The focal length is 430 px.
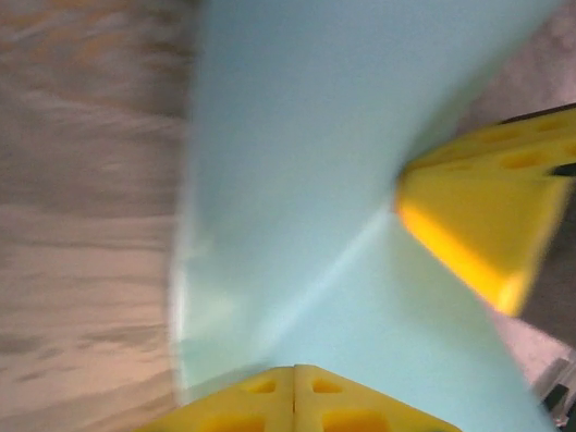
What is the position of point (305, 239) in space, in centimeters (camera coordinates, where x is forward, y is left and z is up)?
(9.7, -0.4, -0.5)

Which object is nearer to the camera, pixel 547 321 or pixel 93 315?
pixel 93 315

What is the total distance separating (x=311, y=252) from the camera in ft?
0.33

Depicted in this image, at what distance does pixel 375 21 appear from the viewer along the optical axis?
0.09 meters

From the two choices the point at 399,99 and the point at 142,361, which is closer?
the point at 142,361

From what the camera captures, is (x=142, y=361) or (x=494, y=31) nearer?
(x=142, y=361)

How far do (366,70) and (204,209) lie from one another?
4.7cm

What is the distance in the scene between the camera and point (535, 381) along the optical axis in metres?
0.34

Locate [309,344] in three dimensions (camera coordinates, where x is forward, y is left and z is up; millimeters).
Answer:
(109, -6, -33)

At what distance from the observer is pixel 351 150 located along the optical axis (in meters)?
0.10

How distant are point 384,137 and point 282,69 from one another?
1.49 inches

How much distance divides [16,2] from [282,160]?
0.05m

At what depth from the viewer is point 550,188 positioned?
86 mm

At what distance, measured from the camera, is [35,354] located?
6.3cm

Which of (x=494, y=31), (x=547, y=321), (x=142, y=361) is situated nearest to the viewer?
(x=142, y=361)

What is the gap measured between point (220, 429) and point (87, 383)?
0.02 meters

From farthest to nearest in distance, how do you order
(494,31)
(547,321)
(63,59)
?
1. (494,31)
2. (547,321)
3. (63,59)

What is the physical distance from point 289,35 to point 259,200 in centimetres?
3.1

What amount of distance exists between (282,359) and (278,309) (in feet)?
0.05

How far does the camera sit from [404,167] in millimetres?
117

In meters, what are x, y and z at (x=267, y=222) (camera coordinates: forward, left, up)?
(0.087, 0.004, -0.001)

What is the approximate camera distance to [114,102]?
0.06 metres

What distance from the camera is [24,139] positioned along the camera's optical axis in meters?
0.06
